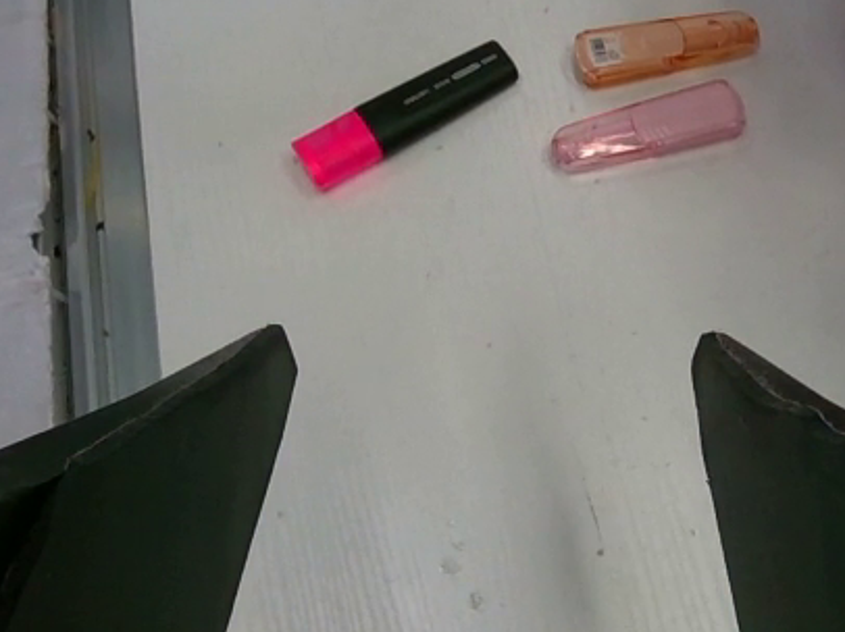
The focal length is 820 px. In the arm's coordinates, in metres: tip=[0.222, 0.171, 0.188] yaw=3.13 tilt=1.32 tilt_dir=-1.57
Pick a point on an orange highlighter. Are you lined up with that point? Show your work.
Orange highlighter: pixel (623, 53)
Where the gripper would land, going straight down: (519, 497)
Offset right in the image ≈ 0.045 m
Offset up in the image ≈ 0.191 m
Image right, in the arm's axes = (cos(yaw), sin(yaw)) = (cos(3.13), sin(3.13)) = (-1.000, 0.012)
Image up, in the arm's axes = (-sin(yaw), cos(yaw)) = (-0.012, -1.000)
Move = offset right × image right + offset up × image up = 0.045 × (-1.000, 0.012) + 0.191 × (-0.012, -1.000) = (-0.047, -0.190) m
Goal = tip + move = (0.222, 0.171) + (-0.047, -0.190) = (0.175, -0.019) m
Length of the move = √((-0.047)² + (-0.190)²) = 0.196 m
Lined up (within 0.02 m)? 0.196 ≥ 0.02, so no
